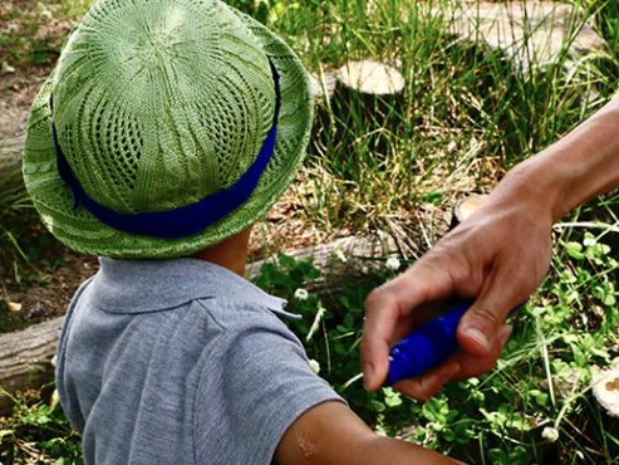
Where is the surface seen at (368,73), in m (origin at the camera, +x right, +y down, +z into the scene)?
(0.20, -0.55, 4.06)

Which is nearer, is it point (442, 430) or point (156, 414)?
point (156, 414)

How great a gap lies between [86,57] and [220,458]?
61 centimetres

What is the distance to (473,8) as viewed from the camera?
510cm

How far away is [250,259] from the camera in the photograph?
378 cm

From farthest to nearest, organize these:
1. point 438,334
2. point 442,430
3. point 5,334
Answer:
point 5,334, point 442,430, point 438,334

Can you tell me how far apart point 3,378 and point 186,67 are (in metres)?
1.72

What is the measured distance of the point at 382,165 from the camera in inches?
152

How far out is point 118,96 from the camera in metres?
1.70

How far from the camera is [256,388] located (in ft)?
5.18

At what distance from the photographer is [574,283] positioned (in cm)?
328

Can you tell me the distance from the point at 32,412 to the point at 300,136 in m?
1.61

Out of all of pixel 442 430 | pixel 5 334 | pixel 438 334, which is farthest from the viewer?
pixel 5 334

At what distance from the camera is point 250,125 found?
176 cm

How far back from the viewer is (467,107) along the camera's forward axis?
4.11 meters

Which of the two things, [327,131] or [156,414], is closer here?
[156,414]

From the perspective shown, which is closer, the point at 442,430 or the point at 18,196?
the point at 442,430

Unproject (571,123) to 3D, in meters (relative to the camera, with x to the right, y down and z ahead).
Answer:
(0.87, -0.36, 3.86)

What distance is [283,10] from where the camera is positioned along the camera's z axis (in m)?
4.65

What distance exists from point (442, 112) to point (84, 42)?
2470 mm

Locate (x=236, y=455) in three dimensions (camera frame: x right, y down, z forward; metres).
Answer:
(-0.10, 0.30, 1.60)

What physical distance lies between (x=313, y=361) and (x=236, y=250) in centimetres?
121

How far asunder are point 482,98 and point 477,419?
1519 millimetres
